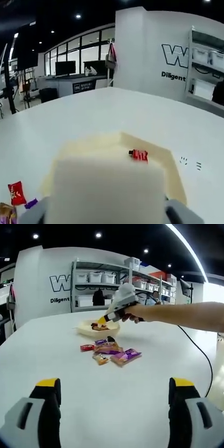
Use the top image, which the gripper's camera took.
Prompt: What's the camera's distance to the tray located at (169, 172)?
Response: Around 5.9 inches.

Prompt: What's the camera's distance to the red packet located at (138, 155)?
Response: Around 7.7 inches.

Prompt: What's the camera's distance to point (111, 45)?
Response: Around 85.8 inches.

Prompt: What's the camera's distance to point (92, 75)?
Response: Around 86.8 inches.

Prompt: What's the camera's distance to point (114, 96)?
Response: Around 26.3 inches.

